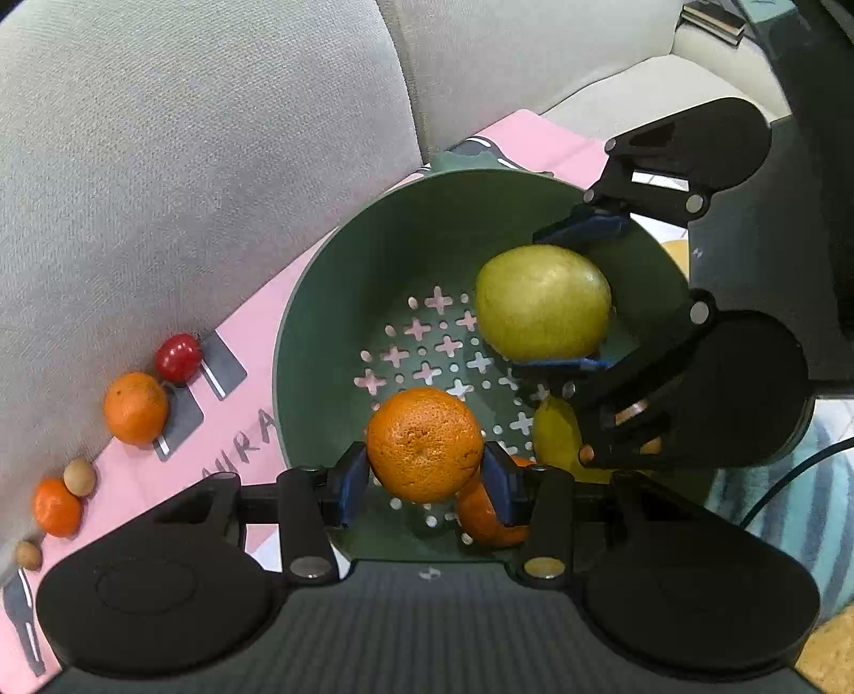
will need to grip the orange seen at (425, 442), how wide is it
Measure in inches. Around 1.6 inches
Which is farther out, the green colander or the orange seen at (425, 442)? The green colander
